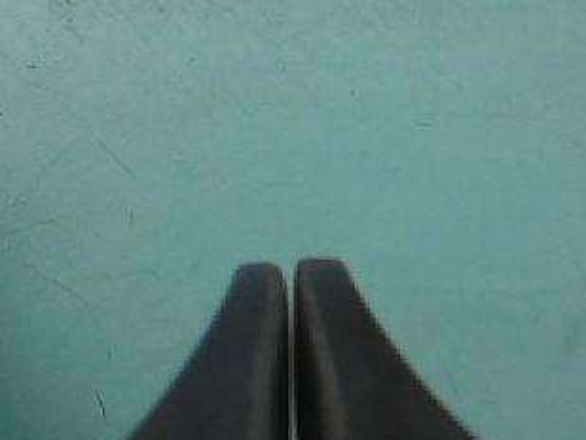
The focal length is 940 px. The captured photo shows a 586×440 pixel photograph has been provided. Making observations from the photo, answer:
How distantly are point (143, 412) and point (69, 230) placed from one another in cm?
7.6

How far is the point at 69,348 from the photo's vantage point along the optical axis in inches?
12.12

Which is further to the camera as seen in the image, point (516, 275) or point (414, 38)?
point (414, 38)

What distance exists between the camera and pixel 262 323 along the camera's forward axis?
0.100m

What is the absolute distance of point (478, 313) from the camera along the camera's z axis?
1.003 feet

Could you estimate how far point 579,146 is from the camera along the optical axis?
0.344 metres

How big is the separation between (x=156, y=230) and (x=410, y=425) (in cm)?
25.8

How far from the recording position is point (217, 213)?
1.102ft

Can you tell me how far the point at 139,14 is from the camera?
0.406 m

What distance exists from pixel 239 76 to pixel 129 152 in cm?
5.6

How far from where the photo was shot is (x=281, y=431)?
3.84 inches

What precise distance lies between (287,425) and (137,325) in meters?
0.211

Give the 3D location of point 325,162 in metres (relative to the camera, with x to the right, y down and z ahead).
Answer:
(0.012, -0.021, 0.346)

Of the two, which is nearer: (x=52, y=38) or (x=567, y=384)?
(x=567, y=384)

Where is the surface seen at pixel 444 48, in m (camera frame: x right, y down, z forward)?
(0.062, -0.070, 0.379)

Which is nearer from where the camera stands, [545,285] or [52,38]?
[545,285]

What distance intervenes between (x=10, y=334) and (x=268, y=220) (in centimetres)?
9.2

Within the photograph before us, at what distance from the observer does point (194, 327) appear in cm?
30.9

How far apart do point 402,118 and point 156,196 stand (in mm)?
98

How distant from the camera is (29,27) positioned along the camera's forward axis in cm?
40.5

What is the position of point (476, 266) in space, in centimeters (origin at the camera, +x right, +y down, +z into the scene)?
(6.1, 1.5, 31.6)
